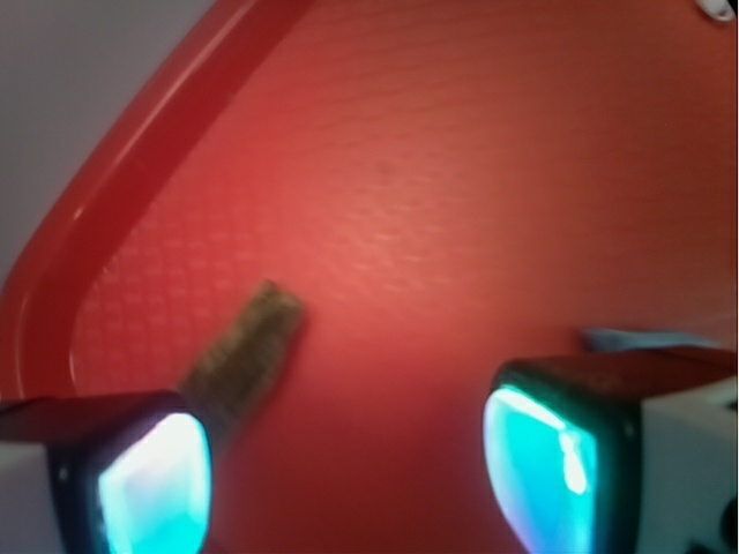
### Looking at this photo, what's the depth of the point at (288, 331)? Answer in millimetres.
~125 millimetres

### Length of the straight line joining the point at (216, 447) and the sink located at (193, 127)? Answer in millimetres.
can't see any sink

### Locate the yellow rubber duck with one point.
not in this picture

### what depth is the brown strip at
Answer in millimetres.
~124 millimetres

